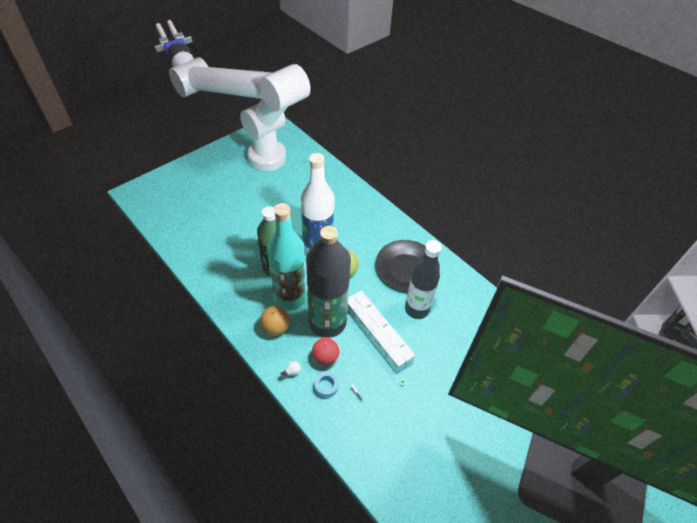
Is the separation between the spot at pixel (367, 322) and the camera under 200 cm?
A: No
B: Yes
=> B: Yes
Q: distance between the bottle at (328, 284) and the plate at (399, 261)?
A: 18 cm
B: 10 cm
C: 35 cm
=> C: 35 cm
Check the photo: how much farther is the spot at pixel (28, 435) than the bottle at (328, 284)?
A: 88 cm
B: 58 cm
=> A: 88 cm
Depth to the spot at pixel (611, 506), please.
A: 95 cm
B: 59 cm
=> A: 95 cm
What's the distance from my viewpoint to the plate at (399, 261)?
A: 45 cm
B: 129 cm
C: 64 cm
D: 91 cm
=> B: 129 cm
